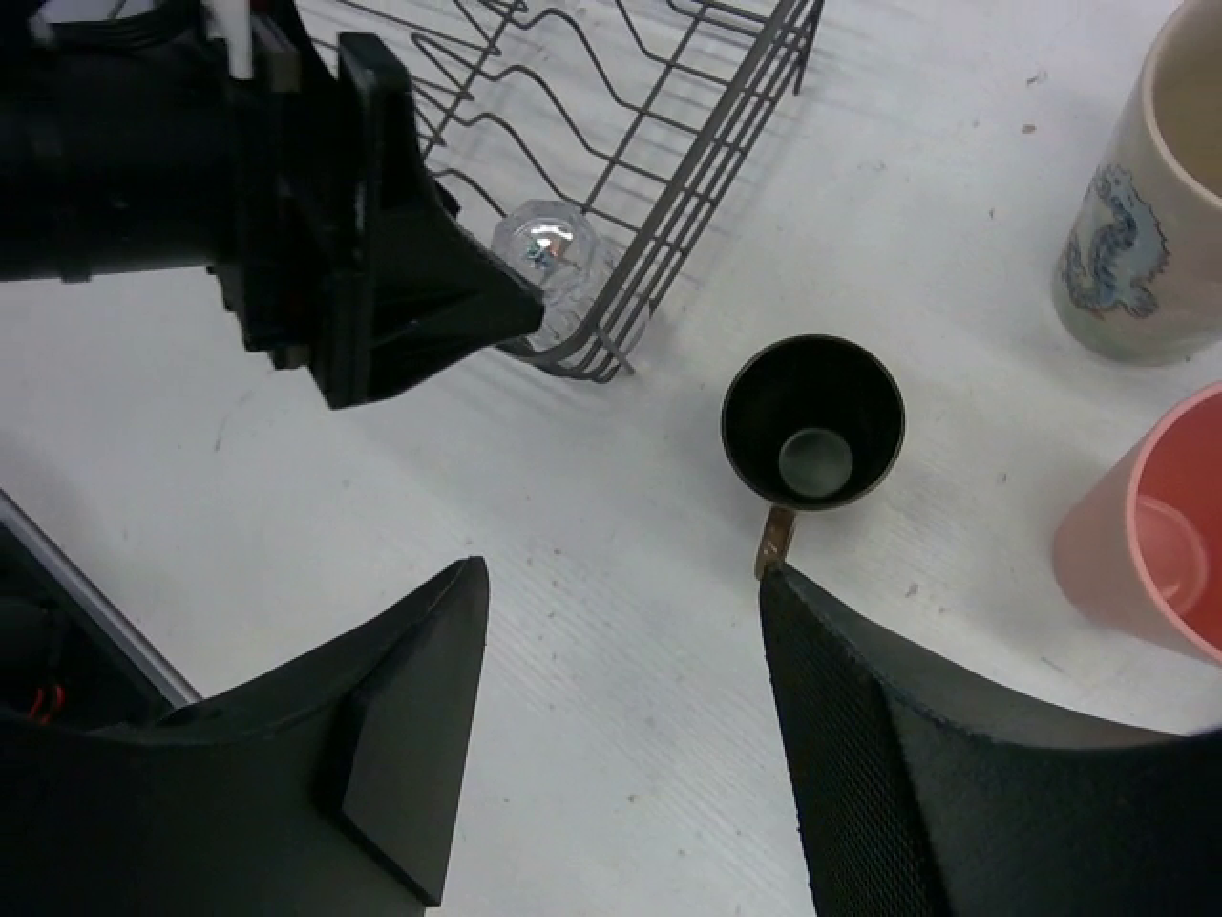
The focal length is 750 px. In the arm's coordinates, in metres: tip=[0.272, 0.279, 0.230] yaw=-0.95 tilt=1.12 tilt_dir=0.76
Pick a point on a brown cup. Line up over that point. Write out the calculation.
Brown cup: at (810, 421)
Spot straight below the gripper: (746, 607)
Gap right in the image ~ 0.033 m
Gap up in the image ~ 0.084 m
Image right, in the arm's axes = (cos(yaw), sin(yaw)) = (cos(-0.95), sin(-0.95)) = (0.582, -0.813)
Image up, in the arm's axes = (-sin(yaw), cos(yaw)) = (0.813, 0.582)
Move = gap right * image right + gap up * image up = 0.033 * (0.582, -0.813) + 0.084 * (0.813, 0.582) = (0.087, 0.022) m
New position = tip + move = (0.272, 0.279) + (0.087, 0.022) = (0.359, 0.301) m
Length of the move = sqrt(0.087**2 + 0.022**2) = 0.090 m
Lined up before the move (within 0.02 m)? 0.090 >= 0.02, so no
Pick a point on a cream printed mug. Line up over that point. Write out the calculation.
Cream printed mug: at (1144, 213)
Spot straight below the gripper: (746, 607)
Gap right in the image ~ 0.143 m
Gap up in the image ~ 0.115 m
Image right, in the arm's axes = (cos(yaw), sin(yaw)) = (cos(-0.95), sin(-0.95)) = (0.582, -0.813)
Image up, in the arm's axes = (-sin(yaw), cos(yaw)) = (0.813, 0.582)
Move = gap right * image right + gap up * image up = 0.143 * (0.582, -0.813) + 0.115 * (0.813, 0.582) = (0.177, -0.049) m
New position = tip + move = (0.272, 0.279) + (0.177, -0.049) = (0.449, 0.230) m
Length of the move = sqrt(0.177**2 + (-0.049)**2) = 0.184 m
Lined up before the move (within 0.02 m)? 0.184 >= 0.02, so no
